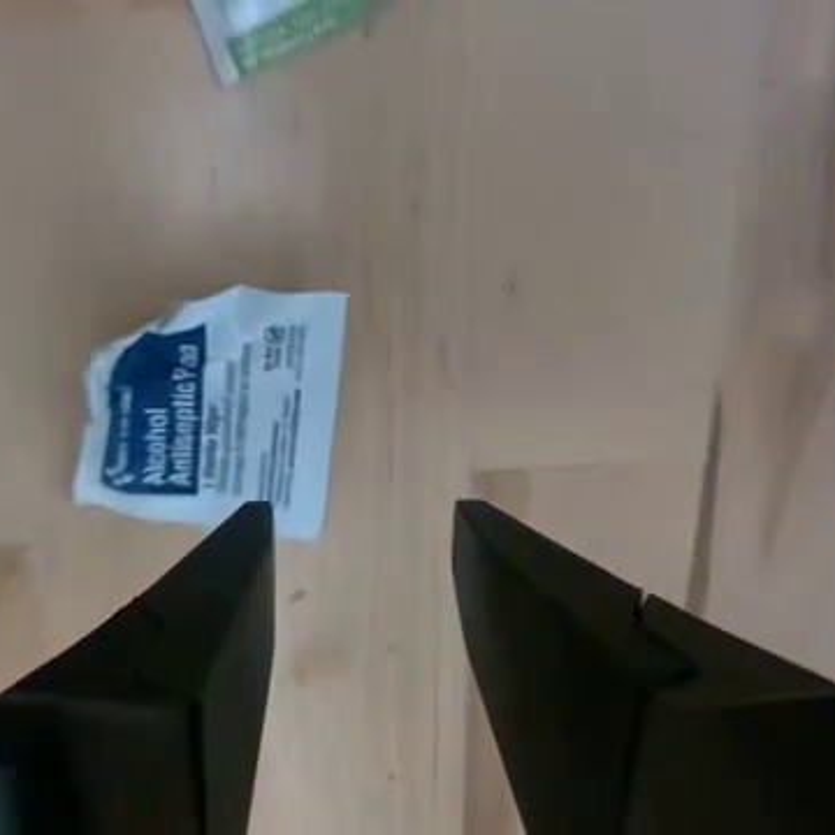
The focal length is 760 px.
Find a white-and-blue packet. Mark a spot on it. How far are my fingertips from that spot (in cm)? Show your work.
Where the fingertips would meet: pixel (385, 546), depth: about 10.9 cm
White-and-blue packet: pixel (209, 418), depth: about 13.4 cm
Forward = object depth - fingertip depth = 13.4 - 10.9 = 2.5 cm
Right of the fingertips: about -2.9 cm
Down from the fingertips: about -1.8 cm
Total distance = sqrt(forward^2 + right^2 + down^2) = sqrt(2.5^2 + (-2.9)^2 + (-1.8)^2) = 4.2 cm
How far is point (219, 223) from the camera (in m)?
0.13
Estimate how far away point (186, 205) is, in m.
0.13
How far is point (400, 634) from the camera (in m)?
0.16
